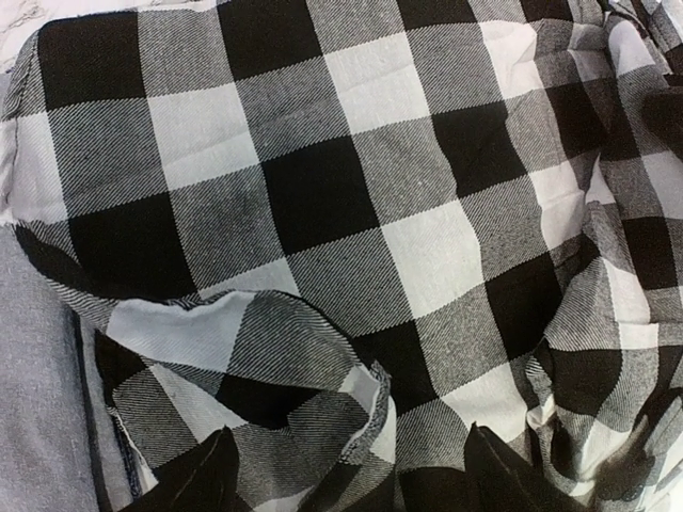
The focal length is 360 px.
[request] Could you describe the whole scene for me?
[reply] A piece of black, white and grey checked fabric, which looks like a garment, is spread out with folds and rumpled edges. Plain grey fabric shows along the left side, and two dark gripper tips reach in from the bottom edge.
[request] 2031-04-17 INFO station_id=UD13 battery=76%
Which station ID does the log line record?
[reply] The station ID recorded is UD13.
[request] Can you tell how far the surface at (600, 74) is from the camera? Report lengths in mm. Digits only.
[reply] 165
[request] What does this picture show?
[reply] It shows a close view of rumpled checked fabric with a robot gripper's dark tips at the bottom.
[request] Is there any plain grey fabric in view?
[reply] Yes, on the left side.
